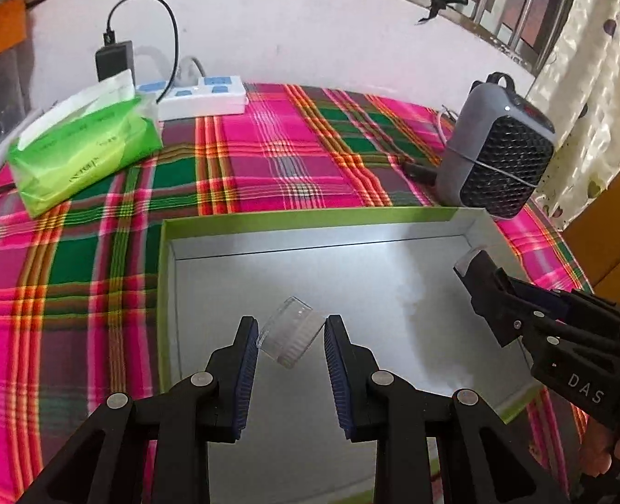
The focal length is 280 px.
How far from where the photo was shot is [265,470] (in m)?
0.101

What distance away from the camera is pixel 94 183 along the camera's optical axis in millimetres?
180

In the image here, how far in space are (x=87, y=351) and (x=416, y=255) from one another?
0.735 feet

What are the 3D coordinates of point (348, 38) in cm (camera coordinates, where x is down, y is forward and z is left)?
(-34.2, 36.1, -6.9)

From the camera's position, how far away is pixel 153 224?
0.551ft

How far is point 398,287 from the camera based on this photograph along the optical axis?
181 millimetres

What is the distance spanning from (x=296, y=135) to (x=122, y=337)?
24.6 centimetres

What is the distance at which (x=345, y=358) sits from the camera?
0.285 ft

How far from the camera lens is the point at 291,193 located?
21.4 cm

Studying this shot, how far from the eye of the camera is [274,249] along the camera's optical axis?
0.569 feet

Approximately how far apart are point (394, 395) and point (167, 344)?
0.092 meters

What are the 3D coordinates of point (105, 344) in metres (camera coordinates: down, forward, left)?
(0.050, 0.116, 0.108)

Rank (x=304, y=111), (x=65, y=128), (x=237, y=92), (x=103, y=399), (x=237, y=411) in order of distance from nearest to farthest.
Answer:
(x=237, y=411) < (x=103, y=399) < (x=65, y=128) < (x=237, y=92) < (x=304, y=111)

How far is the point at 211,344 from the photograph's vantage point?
133mm

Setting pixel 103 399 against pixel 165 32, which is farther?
pixel 165 32

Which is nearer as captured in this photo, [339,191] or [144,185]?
[144,185]

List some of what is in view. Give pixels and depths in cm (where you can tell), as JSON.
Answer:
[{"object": "green tissue pack", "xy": [83, 146], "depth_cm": 16.2}, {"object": "grey fan heater", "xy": [498, 160], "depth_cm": 19.8}, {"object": "small clear ribbed cap", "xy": [291, 338]}]

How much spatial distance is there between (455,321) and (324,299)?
96mm
